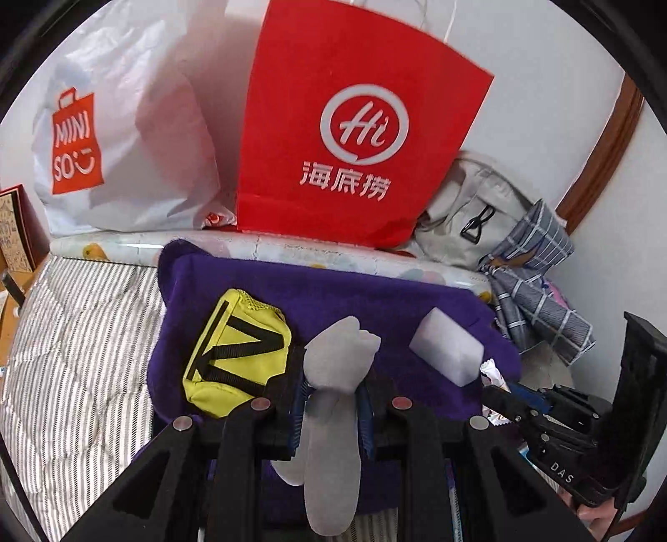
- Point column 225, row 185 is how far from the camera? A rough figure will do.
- 0.28 m.
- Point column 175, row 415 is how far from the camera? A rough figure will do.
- 0.13 m.
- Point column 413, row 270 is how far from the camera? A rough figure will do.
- 0.28 m.
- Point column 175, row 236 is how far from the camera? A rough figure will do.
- 0.22 m.
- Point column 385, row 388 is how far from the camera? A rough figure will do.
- 0.09 m.
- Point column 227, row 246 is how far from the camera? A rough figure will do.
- 0.23 m.
